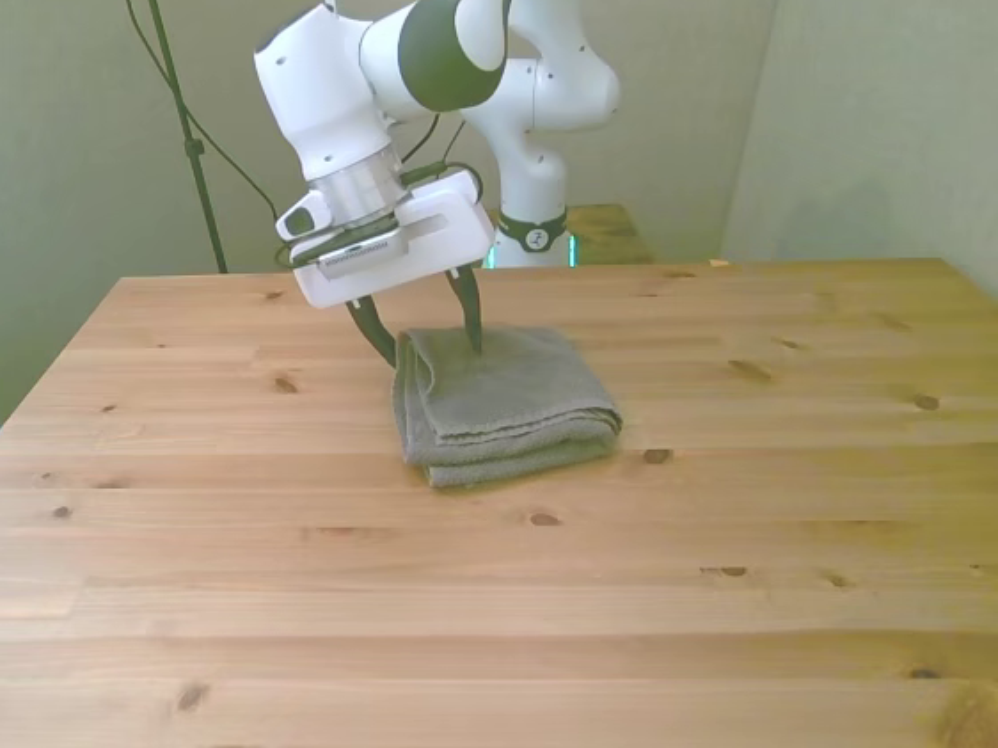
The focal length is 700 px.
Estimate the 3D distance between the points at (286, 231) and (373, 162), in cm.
11.1
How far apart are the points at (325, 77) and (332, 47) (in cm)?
2.8
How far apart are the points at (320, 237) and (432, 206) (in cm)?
11.1
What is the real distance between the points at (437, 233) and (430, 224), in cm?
1.0
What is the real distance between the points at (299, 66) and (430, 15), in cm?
11.5
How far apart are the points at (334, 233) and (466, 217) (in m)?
0.13
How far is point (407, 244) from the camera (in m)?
0.66
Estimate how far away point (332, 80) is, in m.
0.59
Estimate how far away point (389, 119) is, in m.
0.66
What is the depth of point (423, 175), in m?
0.64
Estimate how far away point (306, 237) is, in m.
0.67
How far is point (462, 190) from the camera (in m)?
0.63
